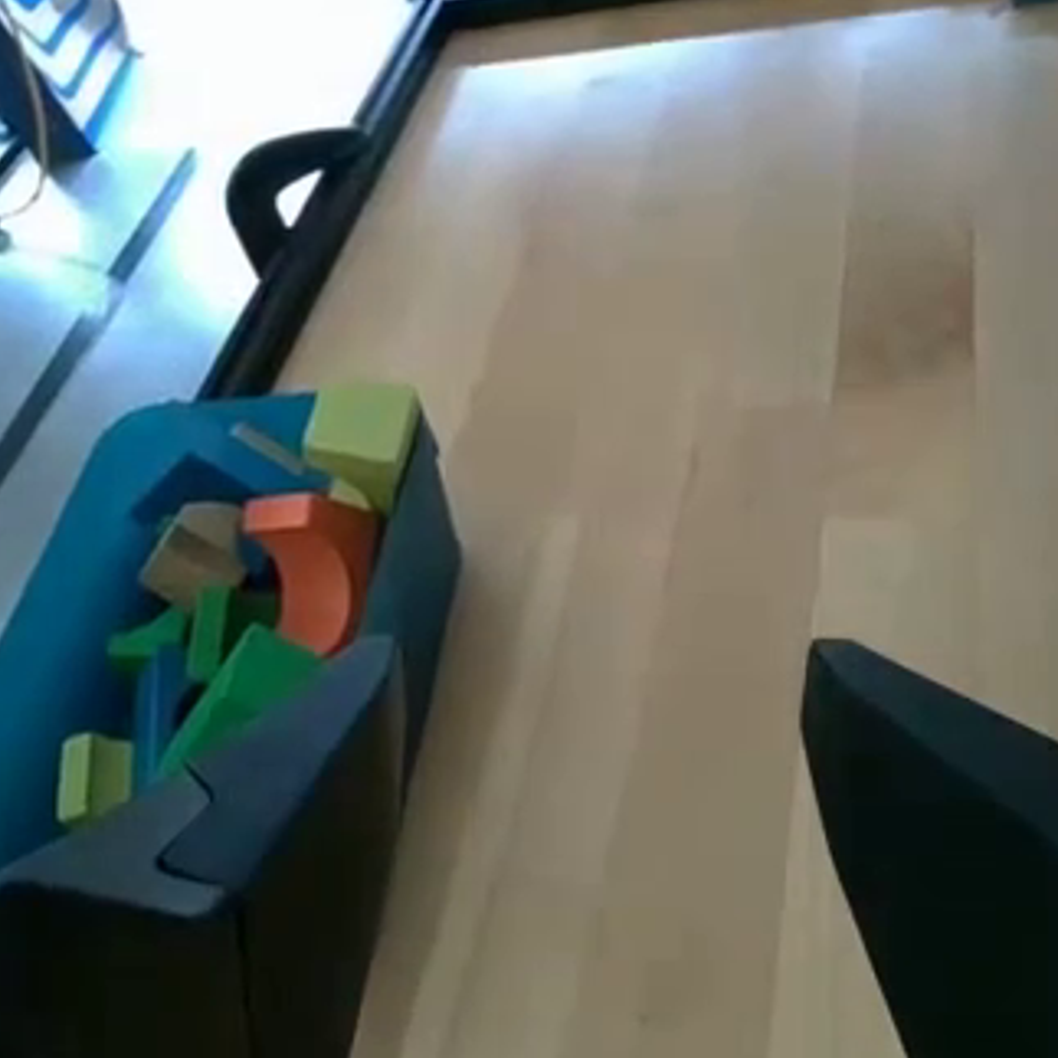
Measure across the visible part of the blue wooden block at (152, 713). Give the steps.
True size ≈ 4.5 cm
Edge pixels: (131, 779), (175, 645)
Size in pixels = √((175 − 131)² + (779 − 645)²) = 141 px
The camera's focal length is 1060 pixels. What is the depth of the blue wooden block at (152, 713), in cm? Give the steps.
Depth = focal length × true size / size in pixels = 1060 × 4.5 / 141 = 33.8 cm
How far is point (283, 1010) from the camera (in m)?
0.068
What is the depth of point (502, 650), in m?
0.358
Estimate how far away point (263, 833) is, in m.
0.065
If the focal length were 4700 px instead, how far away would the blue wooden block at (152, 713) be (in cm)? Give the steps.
Depth = focal length × true size / size in pixels = 4700 × 4.5 / 141 = 150.0 cm
